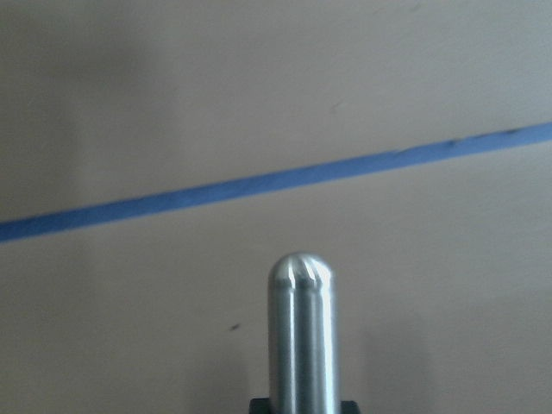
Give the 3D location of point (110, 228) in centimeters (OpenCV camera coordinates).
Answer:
(-8.2, 1.0, 19.9)

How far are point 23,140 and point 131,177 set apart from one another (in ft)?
0.190

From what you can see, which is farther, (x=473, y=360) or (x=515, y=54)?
(x=515, y=54)

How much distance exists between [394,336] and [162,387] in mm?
115

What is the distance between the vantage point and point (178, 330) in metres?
0.194

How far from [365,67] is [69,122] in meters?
0.158

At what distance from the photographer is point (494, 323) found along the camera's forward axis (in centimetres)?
20.3

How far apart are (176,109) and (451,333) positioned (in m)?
0.181

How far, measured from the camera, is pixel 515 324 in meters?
0.204

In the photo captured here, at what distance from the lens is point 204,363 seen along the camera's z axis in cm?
19.2

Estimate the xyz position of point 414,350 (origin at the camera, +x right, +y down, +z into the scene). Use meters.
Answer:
(0.069, 0.070, 0.199)

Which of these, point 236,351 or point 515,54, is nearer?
point 236,351

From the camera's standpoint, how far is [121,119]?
20.7cm

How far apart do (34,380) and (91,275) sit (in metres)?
0.054

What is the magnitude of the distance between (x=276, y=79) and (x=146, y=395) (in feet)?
0.559

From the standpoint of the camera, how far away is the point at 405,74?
218 millimetres

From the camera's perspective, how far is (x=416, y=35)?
221mm

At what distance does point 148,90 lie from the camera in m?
0.209

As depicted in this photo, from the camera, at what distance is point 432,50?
22.1 cm

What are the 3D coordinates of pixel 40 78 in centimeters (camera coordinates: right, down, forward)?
(-12.2, -6.8, 20.7)
